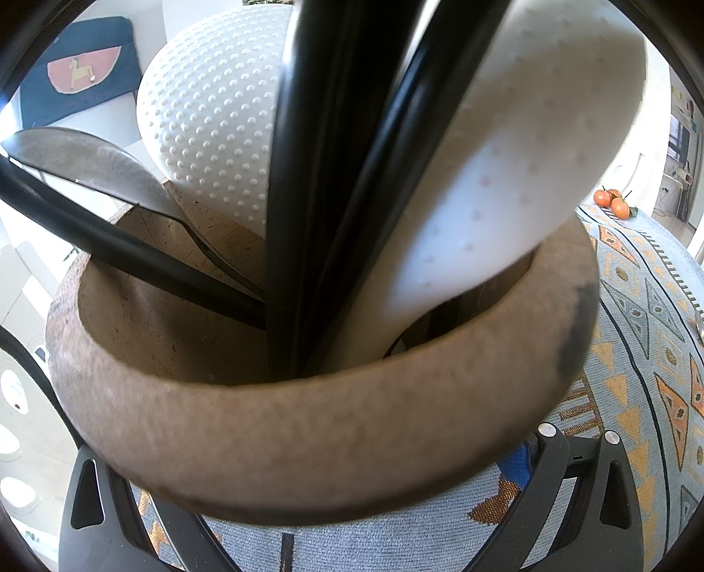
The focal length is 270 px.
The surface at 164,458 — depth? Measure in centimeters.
The camera is 4.0 cm from the surface at 164,458.
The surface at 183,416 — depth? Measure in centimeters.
The camera is 4.4 cm from the surface at 183,416.
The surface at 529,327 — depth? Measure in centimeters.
The camera is 5.0 cm from the surface at 529,327.
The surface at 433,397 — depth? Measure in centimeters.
The camera is 4.7 cm from the surface at 433,397.
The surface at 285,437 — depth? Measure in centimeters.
The camera is 4.4 cm from the surface at 285,437.
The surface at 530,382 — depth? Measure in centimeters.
The camera is 4.6 cm from the surface at 530,382.
